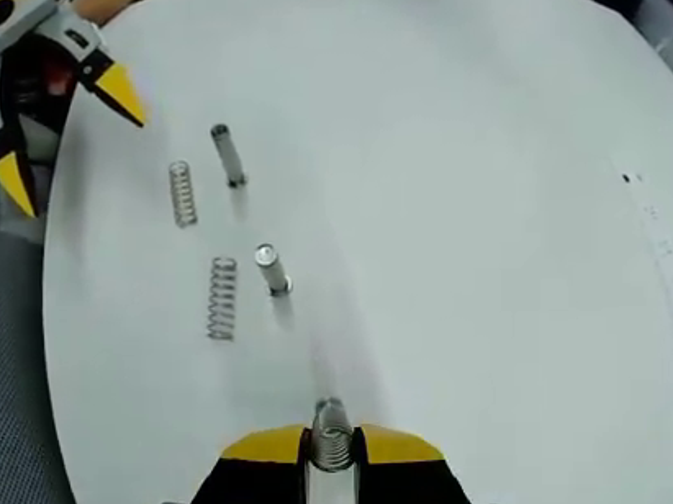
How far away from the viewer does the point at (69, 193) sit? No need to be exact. 0.24 m
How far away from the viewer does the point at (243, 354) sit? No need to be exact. 0.20 m
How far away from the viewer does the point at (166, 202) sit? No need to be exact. 0.24 m
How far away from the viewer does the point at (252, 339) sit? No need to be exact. 0.21 m
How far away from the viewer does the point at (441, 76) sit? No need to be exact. 0.31 m
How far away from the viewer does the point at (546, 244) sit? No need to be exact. 0.25 m
